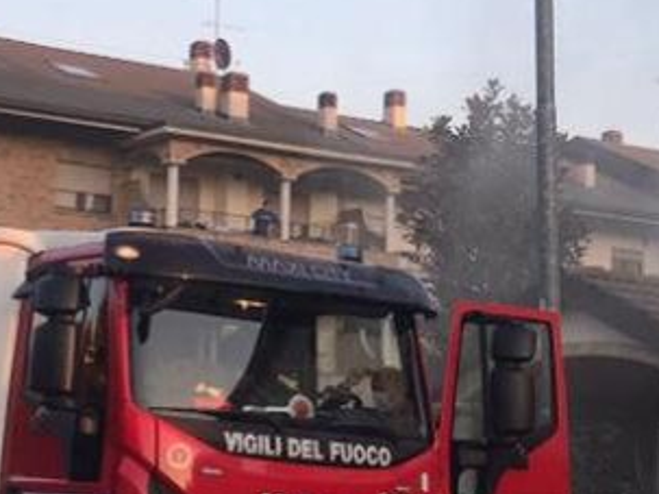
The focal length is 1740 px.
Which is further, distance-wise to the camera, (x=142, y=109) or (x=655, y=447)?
(x=142, y=109)

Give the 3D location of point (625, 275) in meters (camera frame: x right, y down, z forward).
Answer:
(2.66, 0.26, 15.88)

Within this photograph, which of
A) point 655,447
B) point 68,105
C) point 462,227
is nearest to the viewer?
point 655,447

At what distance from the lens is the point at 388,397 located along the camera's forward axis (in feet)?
25.5

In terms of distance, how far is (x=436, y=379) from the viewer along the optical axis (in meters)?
8.07

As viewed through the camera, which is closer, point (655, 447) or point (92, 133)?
point (655, 447)

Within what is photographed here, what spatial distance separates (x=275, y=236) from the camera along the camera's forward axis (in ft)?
32.1

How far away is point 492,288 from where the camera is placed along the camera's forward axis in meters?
15.6

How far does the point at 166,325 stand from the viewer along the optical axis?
288 inches

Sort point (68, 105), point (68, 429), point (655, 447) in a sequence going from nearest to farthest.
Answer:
point (68, 429) < point (655, 447) < point (68, 105)

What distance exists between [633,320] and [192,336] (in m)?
7.55

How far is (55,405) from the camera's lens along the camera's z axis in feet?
23.4

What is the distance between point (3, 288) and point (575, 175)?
960 inches

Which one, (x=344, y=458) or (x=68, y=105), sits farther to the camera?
(x=68, y=105)

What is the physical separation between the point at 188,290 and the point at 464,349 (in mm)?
1325

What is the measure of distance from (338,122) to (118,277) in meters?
27.6

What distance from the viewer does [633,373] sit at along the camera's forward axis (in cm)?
1352

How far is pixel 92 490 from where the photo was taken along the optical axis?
7074mm

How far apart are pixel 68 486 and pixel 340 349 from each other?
1.37 meters

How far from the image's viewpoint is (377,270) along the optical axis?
8.03 metres

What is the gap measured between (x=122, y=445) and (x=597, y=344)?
7.22 m

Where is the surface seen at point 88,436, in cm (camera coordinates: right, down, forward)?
(-100, 78, 712)

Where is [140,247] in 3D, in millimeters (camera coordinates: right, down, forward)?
(-805, 0, 7364)
